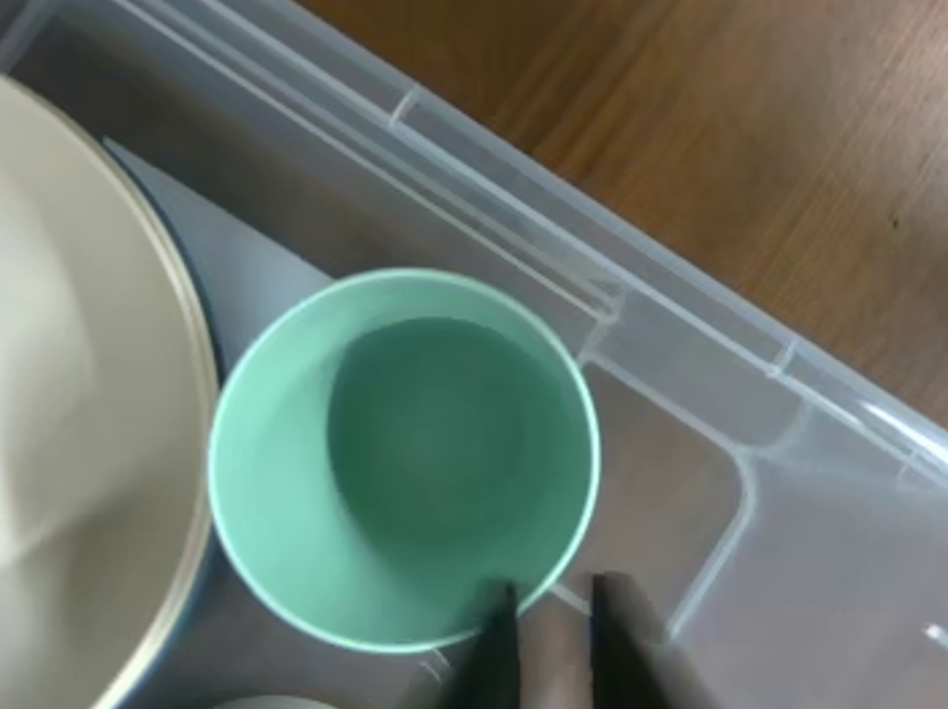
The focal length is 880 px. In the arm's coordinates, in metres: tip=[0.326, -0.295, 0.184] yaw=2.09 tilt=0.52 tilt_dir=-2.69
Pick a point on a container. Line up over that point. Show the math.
Container: pixel (841, 553)
Going straight down, the gripper lands at: (536, 449)
Gap right in the picture ≈ 0.102 m
Gap up in the picture ≈ -0.034 m
Picture right, in the arm's axes = (cos(yaw), sin(yaw)) = (cos(2.09), sin(2.09)) = (-0.496, 0.868)
Picture up, in the arm's axes = (-sin(yaw), cos(yaw)) = (-0.868, -0.496)
Move = gap right · picture right + gap up · picture up = 0.102 · (-0.496, 0.868) + (-0.034) · (-0.868, -0.496) = (-0.021, 0.105) m
New position = tip + move = (0.326, -0.295) + (-0.021, 0.105) = (0.305, -0.190) m
Distance to move = √((-0.021)² + 0.105²) = 0.107 m
Lined up before moving (within 0.02 m)? 0.107 ≥ 0.02, so no
